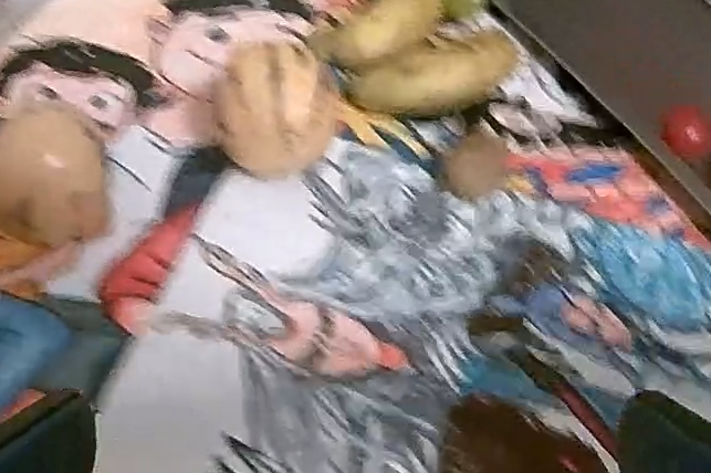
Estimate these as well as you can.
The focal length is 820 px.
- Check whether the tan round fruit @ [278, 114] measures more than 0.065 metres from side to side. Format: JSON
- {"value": false}
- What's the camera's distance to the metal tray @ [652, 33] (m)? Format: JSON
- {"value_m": 0.482}
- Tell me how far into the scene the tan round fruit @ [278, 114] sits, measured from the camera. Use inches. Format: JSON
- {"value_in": 11.8}
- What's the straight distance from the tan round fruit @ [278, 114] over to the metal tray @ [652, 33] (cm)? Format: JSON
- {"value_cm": 29.2}
